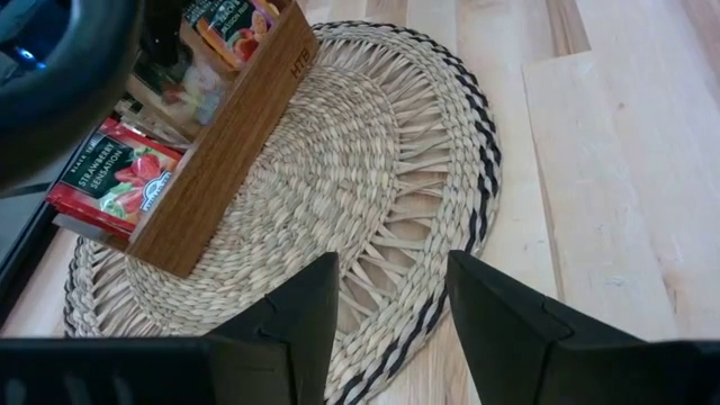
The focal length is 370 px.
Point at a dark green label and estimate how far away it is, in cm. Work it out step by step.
Location: (106, 155)
Opposite edges: (83, 191), (116, 141)
Size in the image = sqrt((116 - 83)^2 + (191 - 141)^2) = 60 px
True size ≈ 4.0 cm
Distance = focal length * true size / size in the image = 370 * 4.0 / 60 = 24.7 cm
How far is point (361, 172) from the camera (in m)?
0.252
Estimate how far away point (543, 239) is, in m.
0.190
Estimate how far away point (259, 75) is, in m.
0.291
